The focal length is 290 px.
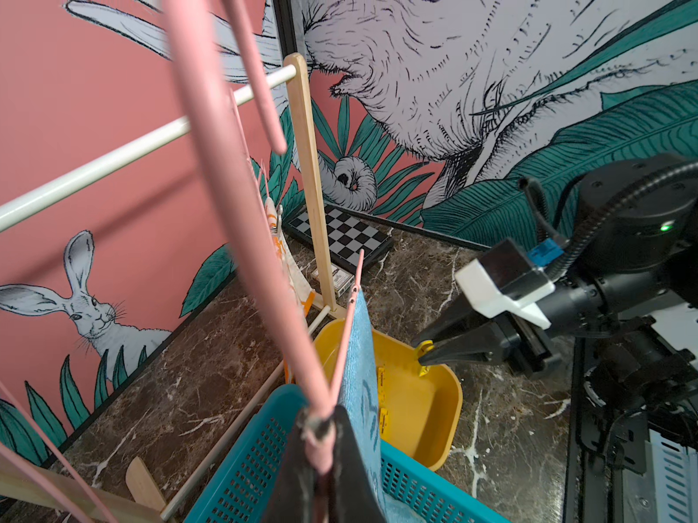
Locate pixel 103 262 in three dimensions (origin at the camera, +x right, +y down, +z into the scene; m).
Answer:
(-0.455, 0.002, 0.491)

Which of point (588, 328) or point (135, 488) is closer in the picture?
point (588, 328)

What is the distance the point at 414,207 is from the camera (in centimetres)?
85.3

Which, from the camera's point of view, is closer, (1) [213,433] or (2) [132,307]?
(1) [213,433]

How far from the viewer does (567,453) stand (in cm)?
46.8

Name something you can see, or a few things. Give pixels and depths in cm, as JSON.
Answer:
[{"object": "yellow plastic clothespin", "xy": [425, 349], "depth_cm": 30.5}]

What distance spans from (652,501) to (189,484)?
2.063 ft

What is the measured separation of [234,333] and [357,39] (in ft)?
2.250

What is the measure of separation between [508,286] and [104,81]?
24.58 inches

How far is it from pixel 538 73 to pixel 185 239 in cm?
75.9

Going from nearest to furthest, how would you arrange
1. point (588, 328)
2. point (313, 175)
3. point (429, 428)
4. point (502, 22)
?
point (588, 328) → point (313, 175) → point (429, 428) → point (502, 22)

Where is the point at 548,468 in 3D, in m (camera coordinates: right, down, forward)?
(0.276, 0.273, 0.456)

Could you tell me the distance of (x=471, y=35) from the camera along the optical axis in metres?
0.563

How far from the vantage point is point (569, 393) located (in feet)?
1.714

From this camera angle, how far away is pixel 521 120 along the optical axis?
24.01 inches

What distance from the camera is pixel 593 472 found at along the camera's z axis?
45.3 cm

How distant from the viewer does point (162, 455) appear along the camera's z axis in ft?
1.550

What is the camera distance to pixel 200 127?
0.151 feet
